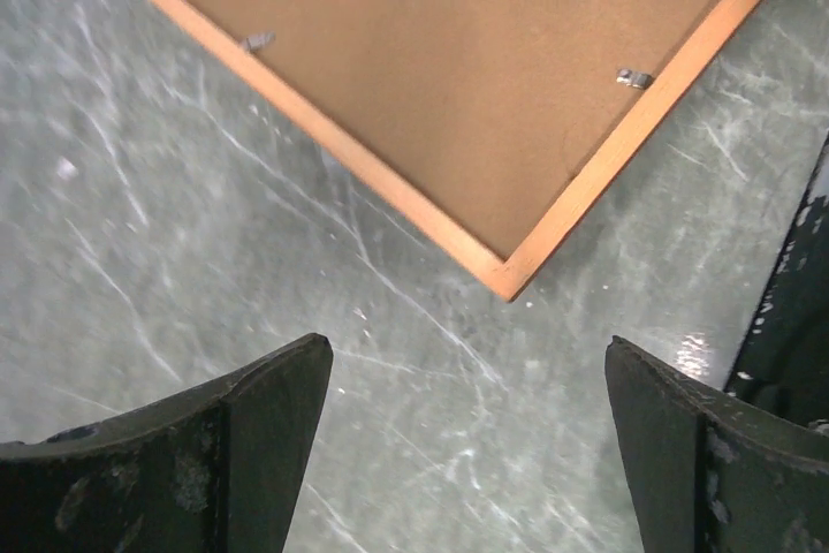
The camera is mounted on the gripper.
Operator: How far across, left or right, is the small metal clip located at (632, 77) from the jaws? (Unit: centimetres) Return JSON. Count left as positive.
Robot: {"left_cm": -8.1}
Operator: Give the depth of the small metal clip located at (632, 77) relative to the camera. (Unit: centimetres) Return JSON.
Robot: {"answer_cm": 25.9}
